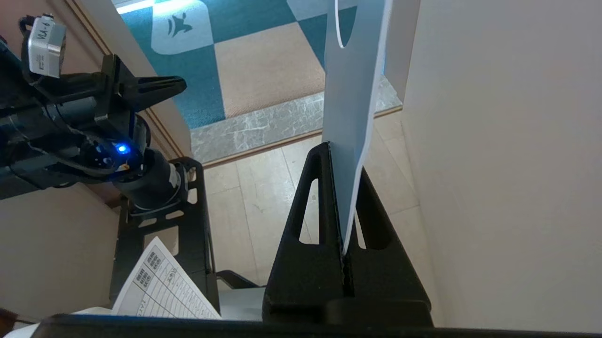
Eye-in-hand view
Find a printed sheet and give the pixel. (Use 'n/a' if it's out of view.)

(162, 286)

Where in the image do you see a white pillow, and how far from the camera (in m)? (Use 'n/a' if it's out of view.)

n/a

Need to know the nearer one: the spot at (438, 105) or the spot at (31, 117).

spot at (31, 117)

